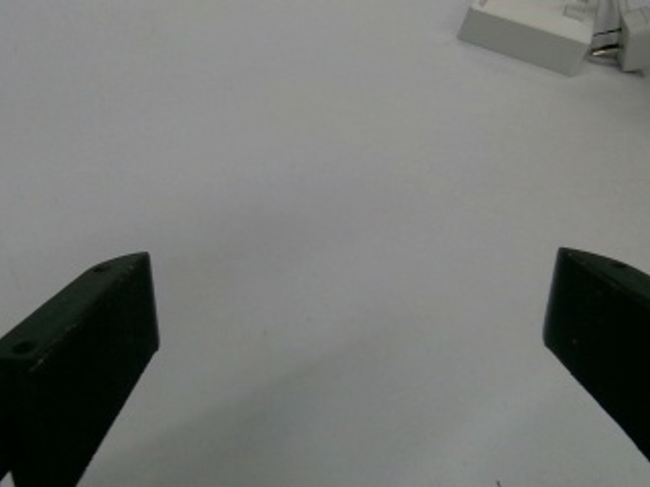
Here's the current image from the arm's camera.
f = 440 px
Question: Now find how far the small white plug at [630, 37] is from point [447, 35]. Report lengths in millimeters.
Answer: 123

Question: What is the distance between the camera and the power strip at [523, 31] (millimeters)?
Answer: 315

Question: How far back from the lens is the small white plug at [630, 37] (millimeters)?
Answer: 317

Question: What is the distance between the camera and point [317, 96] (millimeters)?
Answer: 260

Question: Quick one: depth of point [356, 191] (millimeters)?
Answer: 210

